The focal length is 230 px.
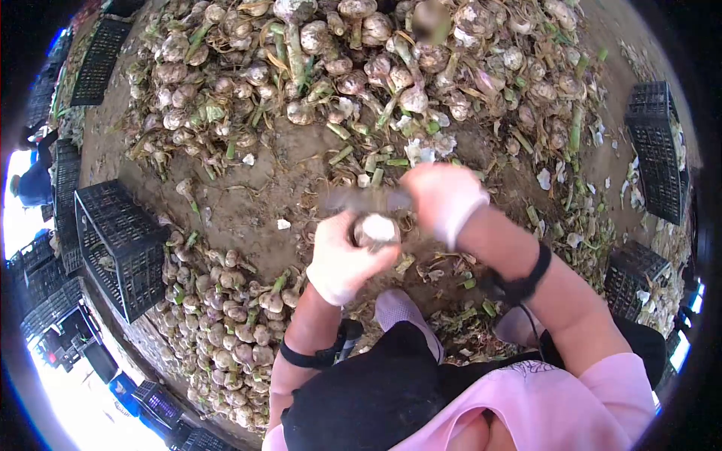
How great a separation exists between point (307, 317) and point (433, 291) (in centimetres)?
31.2

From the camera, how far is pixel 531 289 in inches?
8.08

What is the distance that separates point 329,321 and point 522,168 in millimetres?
455

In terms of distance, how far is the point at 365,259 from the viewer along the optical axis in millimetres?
211

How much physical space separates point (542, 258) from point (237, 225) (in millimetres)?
579

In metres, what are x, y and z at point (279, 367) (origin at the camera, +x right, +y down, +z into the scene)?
(-0.107, 0.192, 0.259)

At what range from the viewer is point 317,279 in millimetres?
234

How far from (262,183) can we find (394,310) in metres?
0.386

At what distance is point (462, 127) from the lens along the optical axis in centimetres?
37.7

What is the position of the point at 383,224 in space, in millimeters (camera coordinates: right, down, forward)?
(26, -2, 235)

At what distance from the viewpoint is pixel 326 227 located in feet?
0.795

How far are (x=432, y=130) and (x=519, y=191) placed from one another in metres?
0.228

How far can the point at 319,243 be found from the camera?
0.805ft

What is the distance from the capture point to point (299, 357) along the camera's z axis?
0.253 meters

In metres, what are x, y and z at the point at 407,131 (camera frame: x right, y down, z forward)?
(0.087, -0.168, 0.376)

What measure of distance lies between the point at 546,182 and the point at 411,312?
41.3cm

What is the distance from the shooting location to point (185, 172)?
47.2 cm

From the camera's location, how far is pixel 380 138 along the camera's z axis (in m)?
0.411
